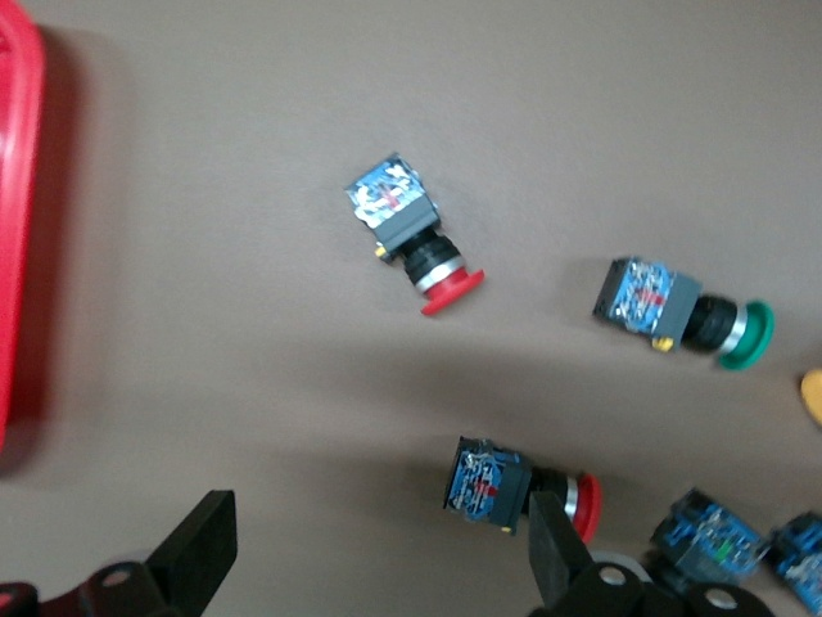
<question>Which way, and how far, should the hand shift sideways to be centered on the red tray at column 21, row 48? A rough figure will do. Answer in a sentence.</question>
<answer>The left/right displacement of the red tray relative to the tool tip is 7 inches left.</answer>
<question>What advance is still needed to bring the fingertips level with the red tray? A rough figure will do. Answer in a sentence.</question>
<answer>Along where the gripper points, the separation between its tips and the red tray is 4 inches.</answer>
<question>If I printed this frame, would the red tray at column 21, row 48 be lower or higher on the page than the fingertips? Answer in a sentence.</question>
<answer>In the frame, the red tray at column 21, row 48 appears higher than the fingertips.</answer>
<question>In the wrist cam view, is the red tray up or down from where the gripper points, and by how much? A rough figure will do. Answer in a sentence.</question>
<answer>To bring the jaws onto the red tray vertically in the wrist view, the gripper should travel 7 inches up.</answer>
